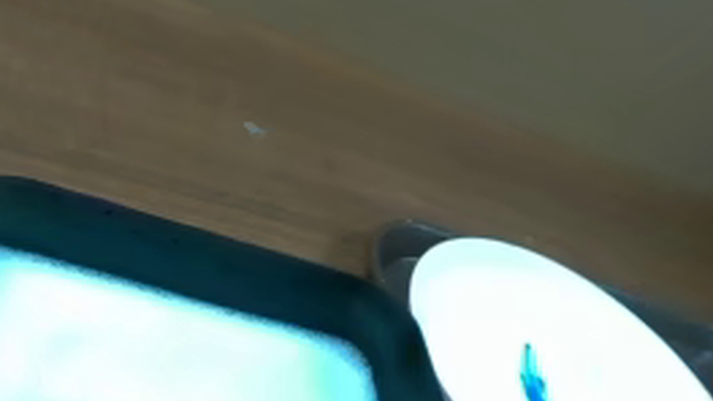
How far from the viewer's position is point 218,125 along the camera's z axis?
1.605ft

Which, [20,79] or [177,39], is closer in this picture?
[20,79]

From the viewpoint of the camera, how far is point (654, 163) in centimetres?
77.9

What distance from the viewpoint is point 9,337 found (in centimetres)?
30.2

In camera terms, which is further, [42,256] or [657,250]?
[657,250]

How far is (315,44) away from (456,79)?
0.118 m

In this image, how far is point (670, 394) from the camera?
0.476 meters

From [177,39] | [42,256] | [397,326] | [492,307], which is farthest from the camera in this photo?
[177,39]

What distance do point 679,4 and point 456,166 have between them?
0.768 ft

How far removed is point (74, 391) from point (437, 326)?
0.184 m

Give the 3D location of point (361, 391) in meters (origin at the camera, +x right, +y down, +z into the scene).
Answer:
(0.002, 0.078, 0.372)

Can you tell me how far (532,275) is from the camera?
500 mm

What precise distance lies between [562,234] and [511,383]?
0.640 feet

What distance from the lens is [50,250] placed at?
0.336 meters

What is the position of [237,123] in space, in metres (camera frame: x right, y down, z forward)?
(-0.069, -0.045, 0.502)

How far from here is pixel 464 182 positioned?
58.9cm

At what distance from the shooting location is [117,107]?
17.84 inches

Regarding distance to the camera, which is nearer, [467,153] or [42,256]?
[42,256]

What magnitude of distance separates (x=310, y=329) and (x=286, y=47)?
287 millimetres

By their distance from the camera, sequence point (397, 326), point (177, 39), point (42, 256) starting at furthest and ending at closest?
point (177, 39), point (397, 326), point (42, 256)

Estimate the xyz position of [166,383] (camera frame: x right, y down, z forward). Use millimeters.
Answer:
(-69, 66, 321)

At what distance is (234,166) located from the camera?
1.526ft

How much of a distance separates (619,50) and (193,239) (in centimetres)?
45.6
